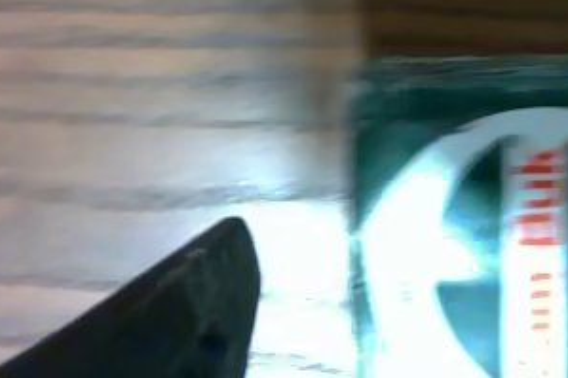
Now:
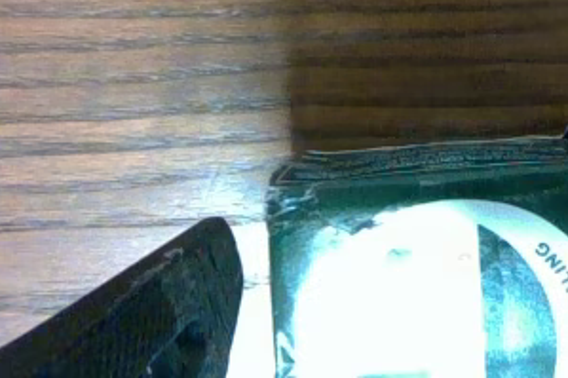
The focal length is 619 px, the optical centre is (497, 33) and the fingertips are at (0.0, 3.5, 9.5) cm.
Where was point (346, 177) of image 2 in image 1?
[431, 80]
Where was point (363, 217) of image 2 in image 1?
[449, 120]
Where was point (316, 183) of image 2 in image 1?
[398, 84]
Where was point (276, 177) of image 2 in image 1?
[355, 77]
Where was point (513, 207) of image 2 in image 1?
out of view
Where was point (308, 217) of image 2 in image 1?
[392, 117]
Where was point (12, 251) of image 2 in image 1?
[74, 143]
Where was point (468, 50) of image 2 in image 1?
out of view
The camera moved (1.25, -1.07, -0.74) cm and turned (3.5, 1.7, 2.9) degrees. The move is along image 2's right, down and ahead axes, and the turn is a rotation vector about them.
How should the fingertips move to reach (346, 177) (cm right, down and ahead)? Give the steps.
Match in image 1: (431, 80)
Lens distortion: small
Corrected for the turn = (431, 80) rotated by (-3.5, -1.7, -2.9) degrees = (415, 122)
Shift in x = 415 - 346 = 69 px
Pixels from centre = 415 - 497 = -82 px
Depth = (focal length · move right - pixels from centre · move ahead) / shift = (619 · 1.25 - (-82) · (-0.74)) / 69 = (773.75 - 60.68) / 69 = 713.07 / 69 = 10.3 cm
Right of the camera = (x - centre x) · depth / focal length = (346 - 497) · 10.3 / 619 = -2.5 cm
Down from the camera = (y - centre y) · depth / focal length = (177 - 33) · 10.3 / 619 = 2.4 cm
Offset = (right, down, depth) - fingertips = (-2.5, 2.4, 10.3) - (0.0, 3.5, 9.5) = (-2.5, -1.1, 0.8) cm
Between the fingers? maybe
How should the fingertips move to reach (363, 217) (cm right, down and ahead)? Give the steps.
Match in image 1: (449, 120)
Lens distortion: small
Corrected for the turn = (449, 120) rotated by (-3.5, -1.7, -2.9) degrees = (435, 162)
Shift in x = 435 - 363 = 72 px
Pixels from centre = 435 - 497 = -62 px
Depth = (focal length · move right - pixels from centre · move ahead) / shift = (619 · 1.25 - (-62) · (-0.74)) / 72 = (773.75 - 45.88) / 72 = 727.87 / 72 = 10.1 cm
Right of the camera = (x - centre x) · depth / focal length = (363 - 497) · 10.1 / 619 = -2.2 cm
Down from the camera = (y - centre y) · depth / focal length = (217 - 33) · 10.1 / 619 = 3.0 cm
Offset = (right, down, depth) - fingertips = (-2.2, 3.0, 10.1) - (0.0, 3.5, 9.5) = (-2.2, -0.5, 0.6) cm
Between the fingers? maybe
